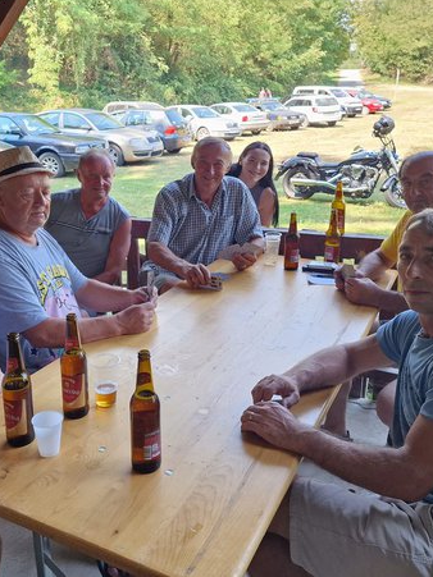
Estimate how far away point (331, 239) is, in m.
2.70
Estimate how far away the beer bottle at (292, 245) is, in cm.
260.7
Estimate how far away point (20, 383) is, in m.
1.25
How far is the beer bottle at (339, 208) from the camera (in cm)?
268.6
